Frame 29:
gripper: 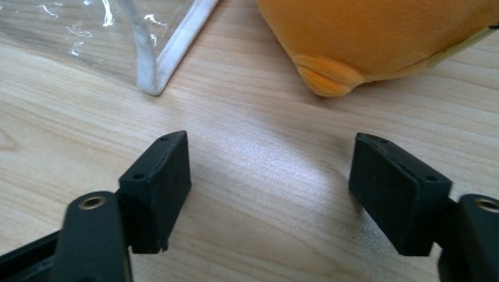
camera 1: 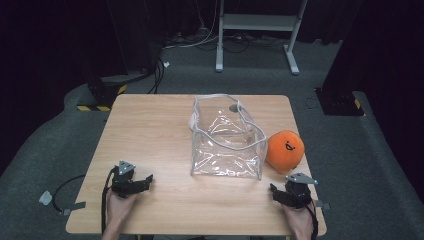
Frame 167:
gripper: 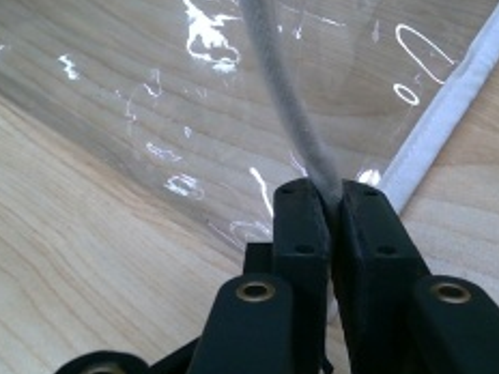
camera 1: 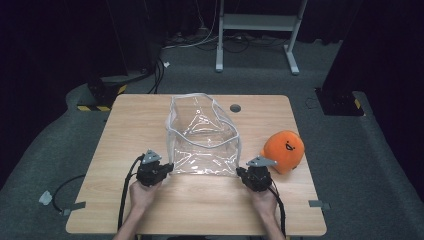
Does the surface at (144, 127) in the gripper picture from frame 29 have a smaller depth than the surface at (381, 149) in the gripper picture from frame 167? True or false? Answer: true
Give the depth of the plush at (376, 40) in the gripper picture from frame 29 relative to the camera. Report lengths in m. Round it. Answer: 0.08 metres
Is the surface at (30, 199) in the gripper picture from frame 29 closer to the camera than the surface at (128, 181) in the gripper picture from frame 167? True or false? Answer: true
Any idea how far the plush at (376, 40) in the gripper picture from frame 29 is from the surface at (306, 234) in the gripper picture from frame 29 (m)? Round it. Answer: 0.07 metres
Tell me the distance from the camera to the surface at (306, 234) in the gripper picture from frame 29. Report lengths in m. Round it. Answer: 0.10 metres
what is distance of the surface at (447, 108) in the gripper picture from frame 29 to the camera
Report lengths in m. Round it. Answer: 0.12 metres
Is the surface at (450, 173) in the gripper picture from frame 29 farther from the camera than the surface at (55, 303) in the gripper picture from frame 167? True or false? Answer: false
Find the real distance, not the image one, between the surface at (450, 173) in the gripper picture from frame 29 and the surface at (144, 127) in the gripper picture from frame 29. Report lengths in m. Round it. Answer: 0.14 metres
